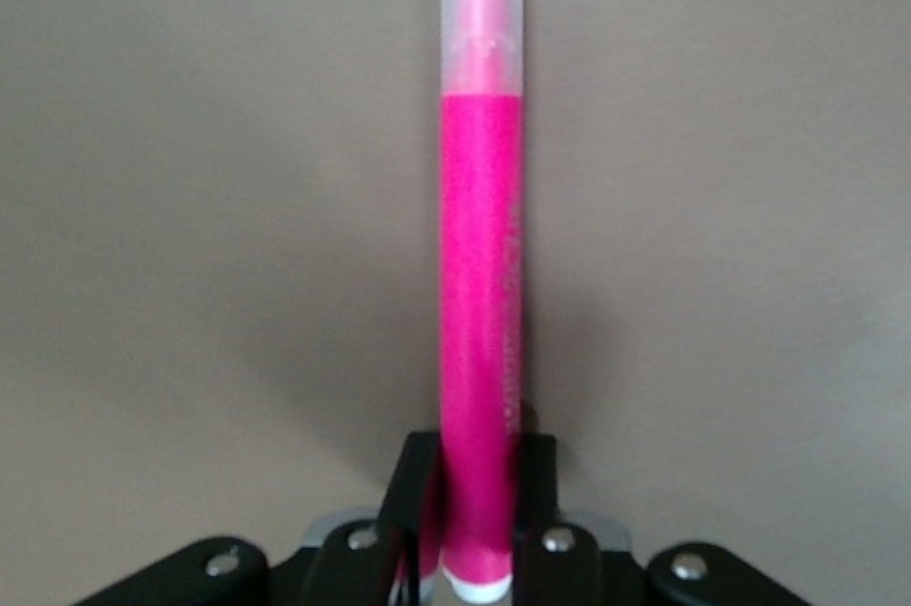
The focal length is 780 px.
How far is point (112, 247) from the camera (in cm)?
15.4
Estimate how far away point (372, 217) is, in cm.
15.2
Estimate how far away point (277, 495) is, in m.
0.16
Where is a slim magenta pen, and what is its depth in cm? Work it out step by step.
Position in the image: (481, 239)
Endpoints: (441, 248), (521, 248)
Size in pixels = 521 - 441 = 80 px
Real size ≈ 1.5 cm
Depth = focal length * real size / size in pixels = 780 * 1.5 / 80 = 14.6 cm
